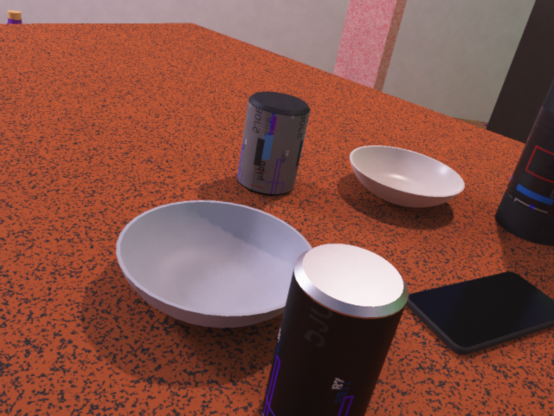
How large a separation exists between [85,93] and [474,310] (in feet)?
2.21

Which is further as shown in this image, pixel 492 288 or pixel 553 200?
pixel 553 200

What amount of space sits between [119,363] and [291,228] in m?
0.20

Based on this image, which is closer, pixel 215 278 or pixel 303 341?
pixel 303 341

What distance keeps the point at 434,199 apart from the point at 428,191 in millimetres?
88

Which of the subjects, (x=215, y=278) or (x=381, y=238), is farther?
(x=381, y=238)

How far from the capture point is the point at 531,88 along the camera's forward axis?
2175 mm

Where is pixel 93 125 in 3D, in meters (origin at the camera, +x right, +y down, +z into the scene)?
(-0.260, -0.117, 0.719)

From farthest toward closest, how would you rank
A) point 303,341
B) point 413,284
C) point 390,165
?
point 390,165 > point 413,284 > point 303,341

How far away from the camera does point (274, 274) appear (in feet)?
1.52

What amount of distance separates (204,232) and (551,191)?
1.356ft

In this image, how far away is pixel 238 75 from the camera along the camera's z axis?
1088mm

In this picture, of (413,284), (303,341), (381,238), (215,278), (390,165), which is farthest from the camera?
(390,165)

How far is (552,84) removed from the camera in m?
0.59

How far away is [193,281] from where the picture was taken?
17.53 inches

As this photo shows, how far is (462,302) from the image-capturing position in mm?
480

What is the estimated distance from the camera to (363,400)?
11.83 inches

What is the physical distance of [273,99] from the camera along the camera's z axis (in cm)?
59.9

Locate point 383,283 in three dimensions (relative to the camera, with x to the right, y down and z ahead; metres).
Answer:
(0.060, 0.042, 0.283)

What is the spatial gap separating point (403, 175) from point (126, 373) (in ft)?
1.65

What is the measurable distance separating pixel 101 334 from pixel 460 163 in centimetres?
66.1

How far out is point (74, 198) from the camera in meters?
0.54

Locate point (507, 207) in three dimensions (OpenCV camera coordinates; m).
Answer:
(0.295, -0.001, 0.649)
